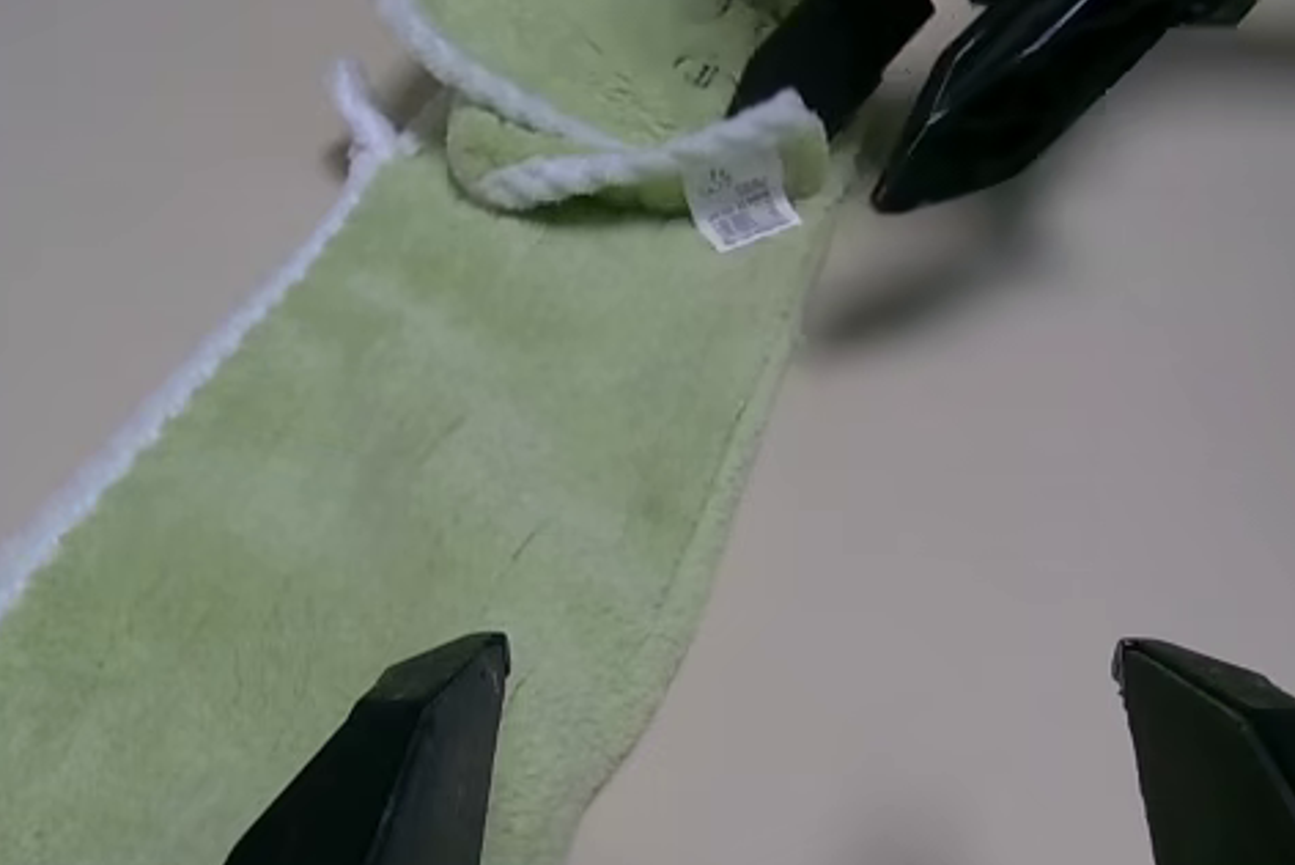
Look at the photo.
**the white tag, width
Answer in cm. Digits only.**
2.6

